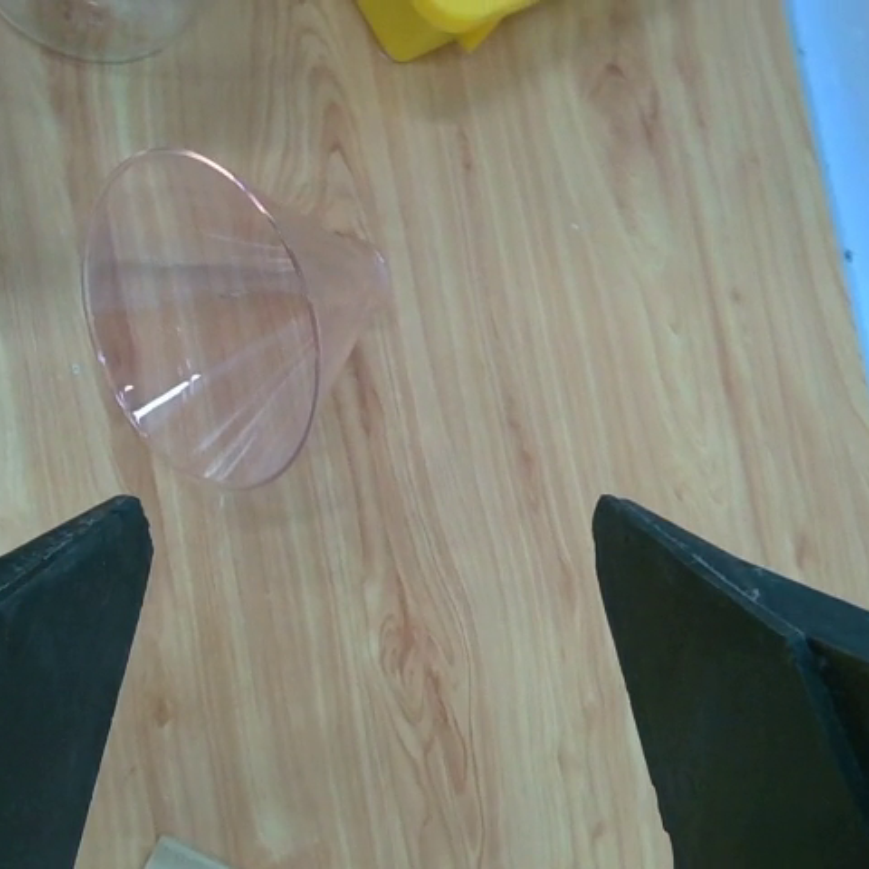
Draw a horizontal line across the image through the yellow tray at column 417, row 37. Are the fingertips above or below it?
below
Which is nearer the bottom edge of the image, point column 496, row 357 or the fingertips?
the fingertips
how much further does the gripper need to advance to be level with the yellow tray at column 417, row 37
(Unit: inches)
roughly 10.6 in
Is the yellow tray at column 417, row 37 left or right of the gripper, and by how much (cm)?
right 2.1 cm
